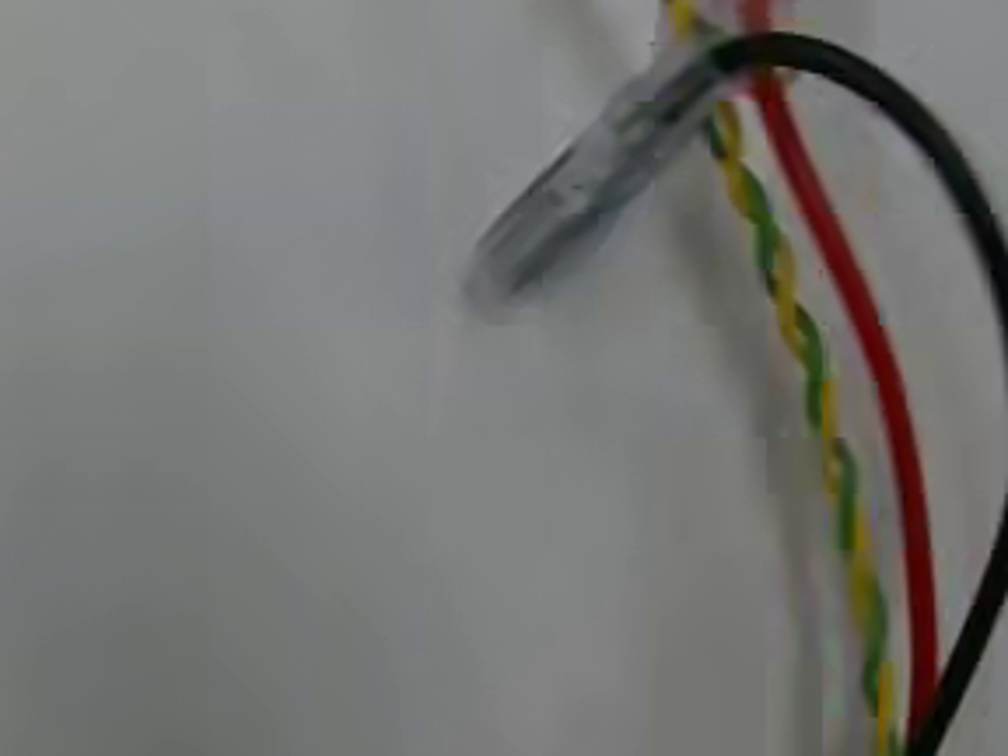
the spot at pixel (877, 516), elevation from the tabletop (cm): 0
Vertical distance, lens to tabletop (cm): 10
